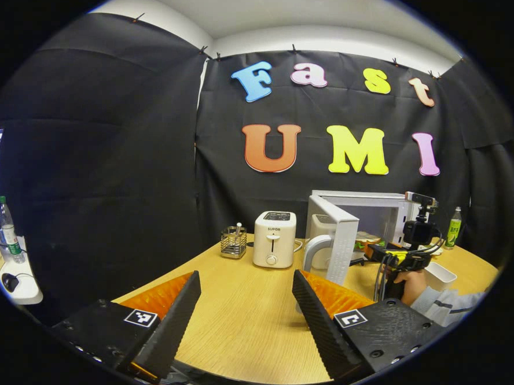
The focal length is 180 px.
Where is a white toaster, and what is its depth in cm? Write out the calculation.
Location: (276, 222)
Edge pixels: (254, 238), (294, 240)
Size in pixels = sqrt((294 - 254)^2 + (240 - 238)^2) = 40 px
Actual size ≈ 11.5 cm
Depth = focal length * actual size / size in pixels = 180 * 11.5 / 40 = 51.8 cm
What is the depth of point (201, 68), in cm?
94.9
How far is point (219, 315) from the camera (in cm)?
28.7
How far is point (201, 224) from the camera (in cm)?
107.0
